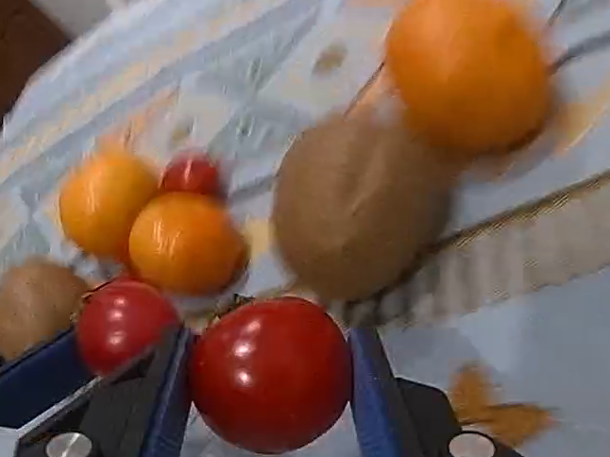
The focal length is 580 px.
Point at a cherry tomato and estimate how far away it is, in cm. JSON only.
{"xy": [190, 171], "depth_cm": 27.0}
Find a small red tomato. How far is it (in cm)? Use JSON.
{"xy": [268, 375], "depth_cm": 10.8}
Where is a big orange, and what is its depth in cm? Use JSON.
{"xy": [106, 192], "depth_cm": 27.5}
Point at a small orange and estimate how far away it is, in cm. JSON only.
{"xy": [467, 68], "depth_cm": 16.8}
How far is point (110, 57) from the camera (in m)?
0.515
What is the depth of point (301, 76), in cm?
29.3
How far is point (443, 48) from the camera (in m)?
0.172
